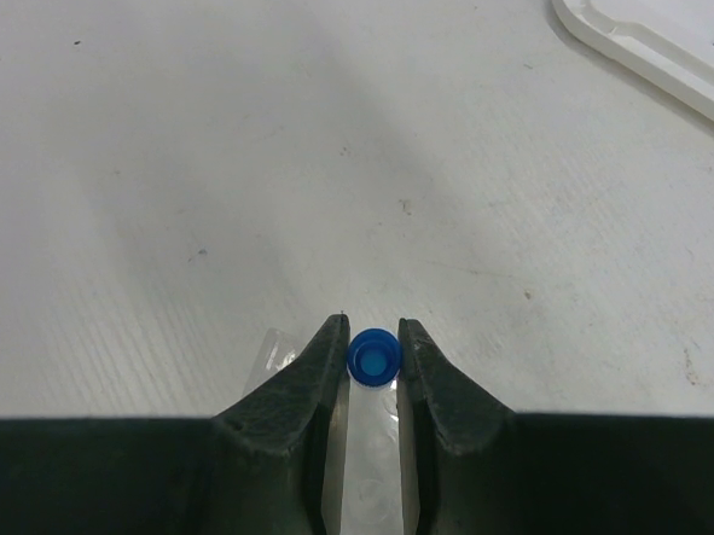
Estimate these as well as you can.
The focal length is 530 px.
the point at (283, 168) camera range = 26.0 cm.
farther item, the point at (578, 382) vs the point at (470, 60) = The point at (470, 60).
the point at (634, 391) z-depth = 22.9 cm.
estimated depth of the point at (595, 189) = 25.9 cm.
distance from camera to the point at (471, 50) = 28.2 cm.
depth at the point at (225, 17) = 28.6 cm.
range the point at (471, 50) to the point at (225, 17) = 13.5 cm.
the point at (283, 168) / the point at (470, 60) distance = 11.8 cm.
